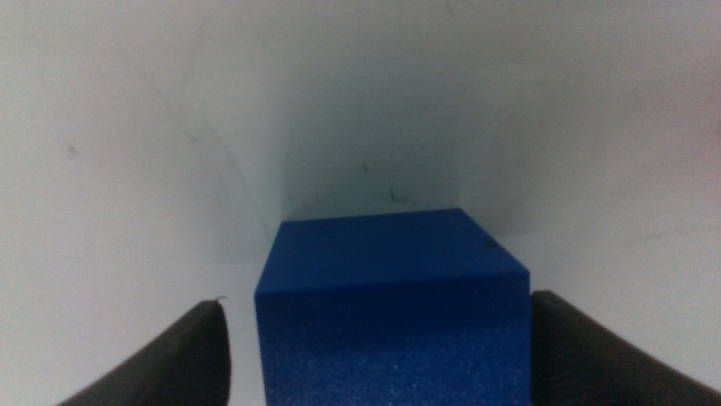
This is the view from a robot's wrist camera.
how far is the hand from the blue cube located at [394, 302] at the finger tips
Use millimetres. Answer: 27
